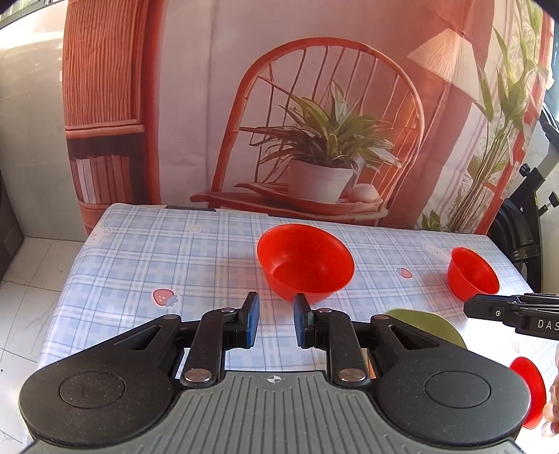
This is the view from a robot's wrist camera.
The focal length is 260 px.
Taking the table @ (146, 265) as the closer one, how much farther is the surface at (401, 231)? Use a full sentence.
Taking the table @ (146, 265) as the reference, the surface at (401, 231) is farther away by 19.5 cm.
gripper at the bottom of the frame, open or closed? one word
Open
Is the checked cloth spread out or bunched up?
The checked cloth is spread out flat.
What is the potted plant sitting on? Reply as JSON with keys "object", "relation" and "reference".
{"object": "potted plant", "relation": "on", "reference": "wooden chair"}
